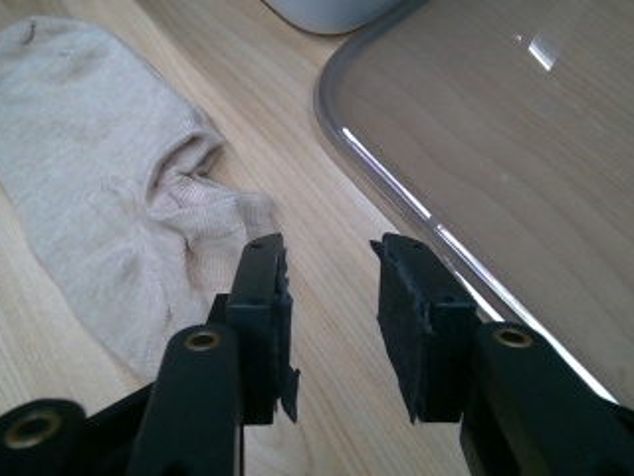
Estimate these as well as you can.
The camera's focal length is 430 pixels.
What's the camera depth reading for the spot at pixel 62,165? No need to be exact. Roughly 0.18 m
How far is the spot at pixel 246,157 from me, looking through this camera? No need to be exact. Roughly 0.18 m
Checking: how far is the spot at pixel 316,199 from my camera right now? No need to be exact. Roughly 0.17 m
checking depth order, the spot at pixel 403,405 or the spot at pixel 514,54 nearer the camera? The spot at pixel 403,405
